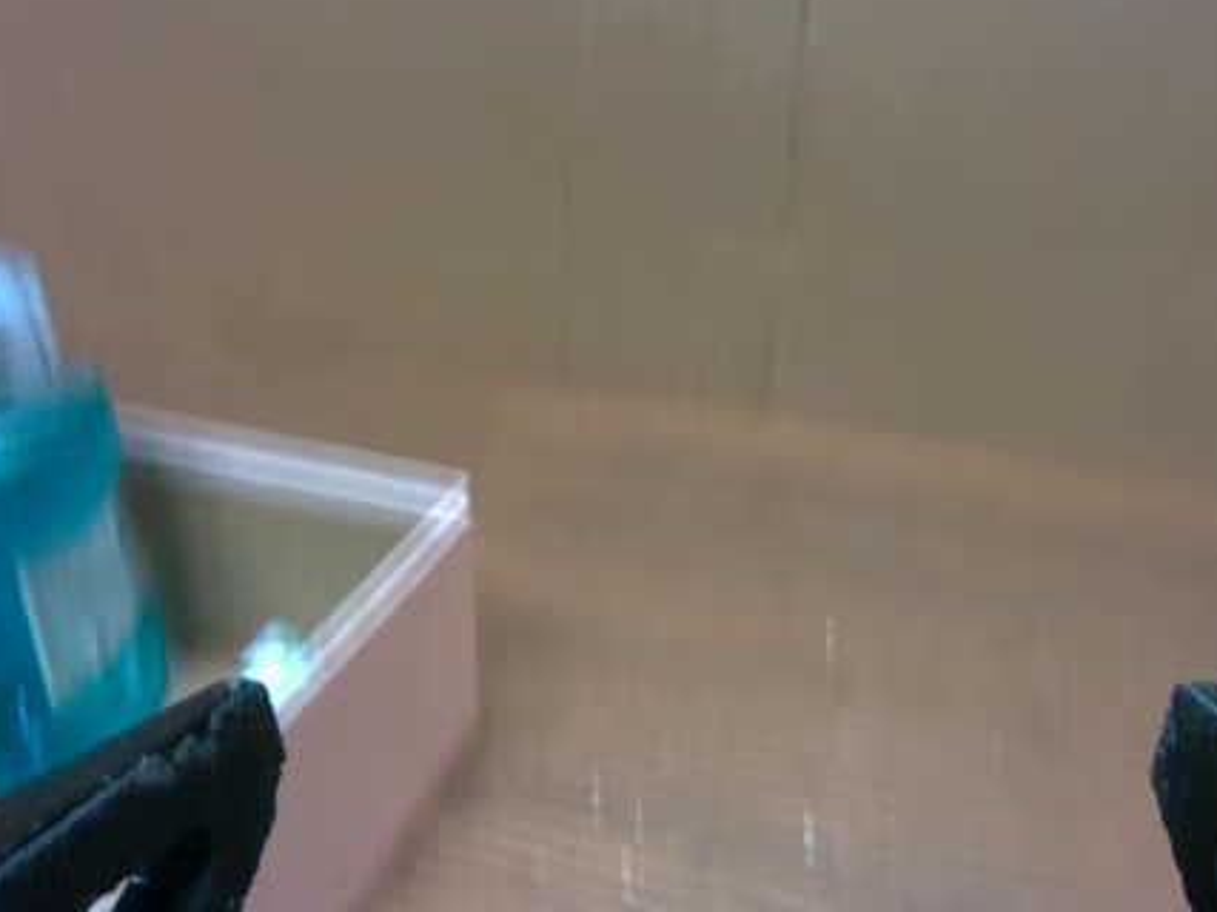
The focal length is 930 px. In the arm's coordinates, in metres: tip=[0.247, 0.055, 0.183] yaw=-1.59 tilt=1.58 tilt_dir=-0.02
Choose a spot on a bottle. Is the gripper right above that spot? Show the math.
Bottle: pixel (12, 457)
Going straight down, the gripper lands: below the image
Offset right in the image ≈ -0.193 m
Offset up in the image ≈ 0.158 m
Image right, in the arm's axes = (cos(yaw), sin(yaw)) = (cos(-1.59), sin(-1.59)) = (-0.019, -1.000)
Image up, in the arm's axes = (-sin(yaw), cos(yaw)) = (1.000, -0.019)
Move = offset right * image right + offset up * image up = -0.193 * (-0.019, -1.000) + 0.158 * (1.000, -0.019) = (0.162, 0.190) m
Target = tip + move = (0.247, 0.055) + (0.162, 0.190) = (0.409, 0.245) m
Length of the move = sqrt(0.162^2 + 0.190^2) = 0.250 m
Lined up (within 0.02 m)? 0.250 >= 0.02, so no
